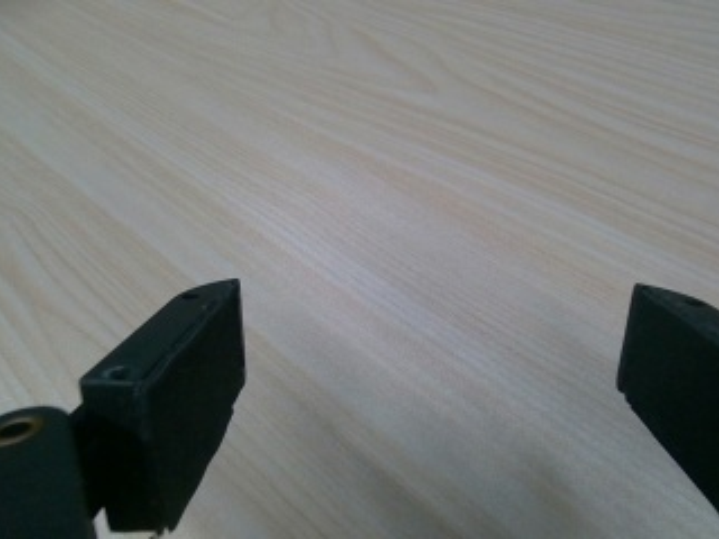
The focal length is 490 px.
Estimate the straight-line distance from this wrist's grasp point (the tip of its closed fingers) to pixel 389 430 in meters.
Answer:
0.039

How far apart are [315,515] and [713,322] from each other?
0.314ft

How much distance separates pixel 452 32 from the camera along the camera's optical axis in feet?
0.776

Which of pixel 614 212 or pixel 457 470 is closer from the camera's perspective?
pixel 457 470

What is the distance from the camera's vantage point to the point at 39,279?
0.560 feet

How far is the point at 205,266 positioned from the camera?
0.549 ft

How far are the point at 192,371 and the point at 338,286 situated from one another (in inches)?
3.34

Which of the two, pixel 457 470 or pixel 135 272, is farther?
pixel 135 272

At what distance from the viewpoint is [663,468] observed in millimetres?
116

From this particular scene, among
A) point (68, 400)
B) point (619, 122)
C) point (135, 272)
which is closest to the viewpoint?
point (68, 400)

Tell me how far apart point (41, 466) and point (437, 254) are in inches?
4.91

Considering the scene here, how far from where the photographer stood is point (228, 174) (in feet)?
0.632

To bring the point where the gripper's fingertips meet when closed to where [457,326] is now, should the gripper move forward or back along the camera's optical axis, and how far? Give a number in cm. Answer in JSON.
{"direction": "forward", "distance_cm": 3.3}

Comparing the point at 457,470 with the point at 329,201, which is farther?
the point at 329,201

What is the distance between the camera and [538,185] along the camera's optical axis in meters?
0.174

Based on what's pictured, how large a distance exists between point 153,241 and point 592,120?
0.174m

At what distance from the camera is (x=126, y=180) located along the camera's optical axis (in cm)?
19.6

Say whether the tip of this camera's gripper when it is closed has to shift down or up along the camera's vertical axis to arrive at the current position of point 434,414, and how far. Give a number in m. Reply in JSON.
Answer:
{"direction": "down", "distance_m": 0.030}

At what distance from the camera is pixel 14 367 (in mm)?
152

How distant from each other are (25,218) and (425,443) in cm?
16.9

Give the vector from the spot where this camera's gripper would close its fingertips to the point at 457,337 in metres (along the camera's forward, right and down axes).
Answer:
(0.031, 0.015, 0.012)

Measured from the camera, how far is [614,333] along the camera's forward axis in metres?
0.138

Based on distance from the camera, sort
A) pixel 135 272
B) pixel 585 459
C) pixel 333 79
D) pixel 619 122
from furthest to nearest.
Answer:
pixel 333 79, pixel 619 122, pixel 135 272, pixel 585 459

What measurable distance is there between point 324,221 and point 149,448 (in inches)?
4.61

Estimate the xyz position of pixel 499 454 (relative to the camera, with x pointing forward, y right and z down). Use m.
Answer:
(0.122, 0.036, 0.047)

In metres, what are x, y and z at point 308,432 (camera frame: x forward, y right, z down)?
(0.131, -0.013, 0.044)

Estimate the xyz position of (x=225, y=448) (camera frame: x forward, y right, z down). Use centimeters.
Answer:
(13.1, -3.5, 4.8)
